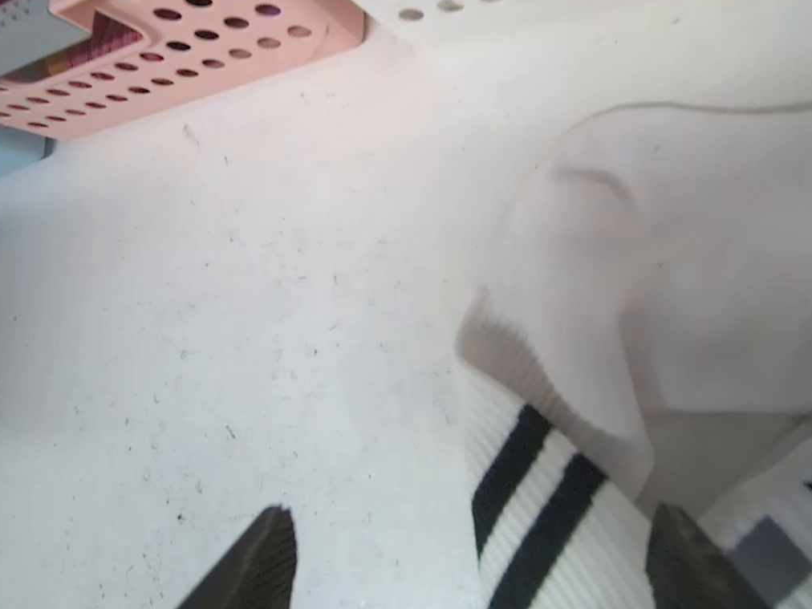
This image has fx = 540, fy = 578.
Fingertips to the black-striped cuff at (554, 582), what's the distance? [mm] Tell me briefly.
About 51mm straight-line.
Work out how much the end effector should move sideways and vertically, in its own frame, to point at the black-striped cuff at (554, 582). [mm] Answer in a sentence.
Go 20mm to the right and 43mm down.
